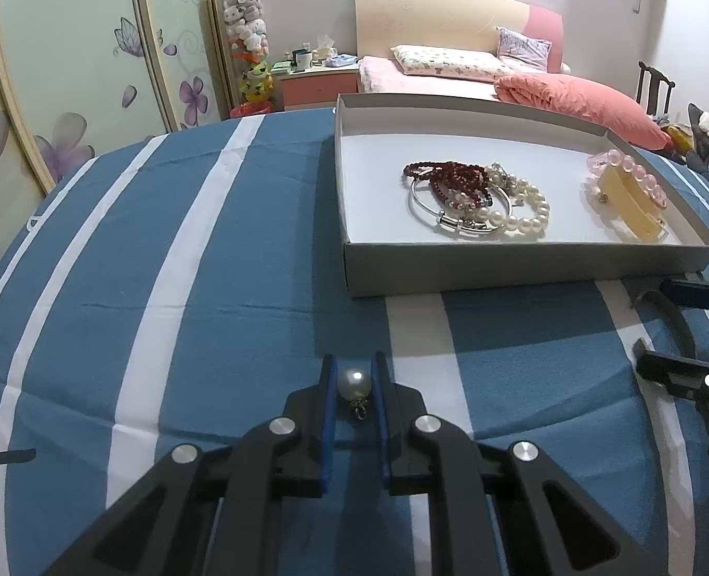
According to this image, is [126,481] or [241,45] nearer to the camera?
[126,481]

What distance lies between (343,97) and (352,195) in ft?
0.414

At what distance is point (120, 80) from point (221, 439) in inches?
51.36

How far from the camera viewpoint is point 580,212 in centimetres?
19.5

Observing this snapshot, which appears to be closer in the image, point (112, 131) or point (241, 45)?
point (112, 131)

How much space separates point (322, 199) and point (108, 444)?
19.1 centimetres

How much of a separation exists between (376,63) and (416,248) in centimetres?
191.2

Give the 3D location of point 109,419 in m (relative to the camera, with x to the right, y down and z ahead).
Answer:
(-0.117, 0.063, 0.110)

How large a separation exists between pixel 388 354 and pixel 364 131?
21.3 cm

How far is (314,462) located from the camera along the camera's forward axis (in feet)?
0.231

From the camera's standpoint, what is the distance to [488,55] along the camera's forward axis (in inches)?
57.92

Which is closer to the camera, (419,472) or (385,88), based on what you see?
(419,472)

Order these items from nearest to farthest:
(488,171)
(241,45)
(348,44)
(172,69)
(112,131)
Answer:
(488,171) → (112,131) → (172,69) → (241,45) → (348,44)

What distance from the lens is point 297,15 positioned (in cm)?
142.1

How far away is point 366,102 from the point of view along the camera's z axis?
0.847 ft

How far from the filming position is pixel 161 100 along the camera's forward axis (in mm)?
1028

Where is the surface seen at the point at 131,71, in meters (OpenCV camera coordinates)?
(-0.859, -0.830, 0.782)

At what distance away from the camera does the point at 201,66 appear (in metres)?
1.330

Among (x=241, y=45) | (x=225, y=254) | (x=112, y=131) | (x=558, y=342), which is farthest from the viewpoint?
(x=241, y=45)

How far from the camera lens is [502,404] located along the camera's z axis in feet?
0.381

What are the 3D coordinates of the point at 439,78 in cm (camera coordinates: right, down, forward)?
(43.7, -107.5, 134.7)

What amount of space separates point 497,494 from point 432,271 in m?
0.096

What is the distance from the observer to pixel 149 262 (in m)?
0.174
